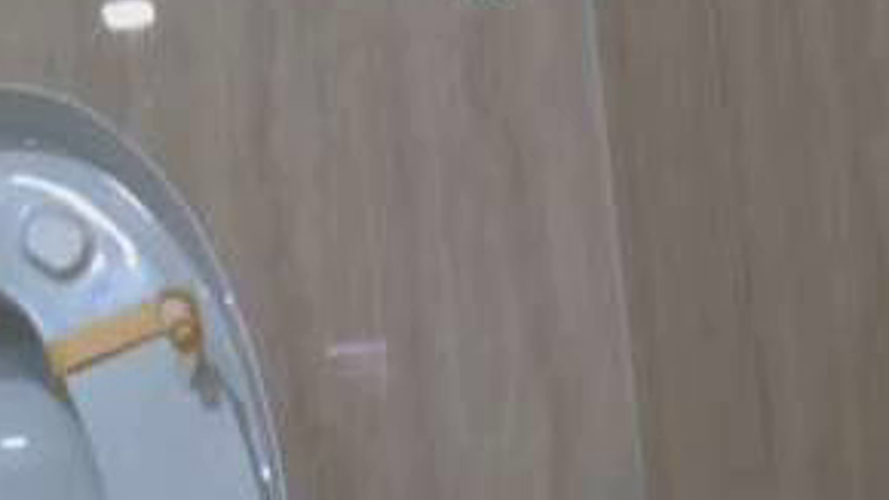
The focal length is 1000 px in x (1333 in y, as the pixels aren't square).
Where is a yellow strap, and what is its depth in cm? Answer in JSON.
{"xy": [173, 320], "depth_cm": 55.1}
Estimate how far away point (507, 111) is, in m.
0.884
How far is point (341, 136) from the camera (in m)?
0.868
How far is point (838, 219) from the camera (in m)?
0.542
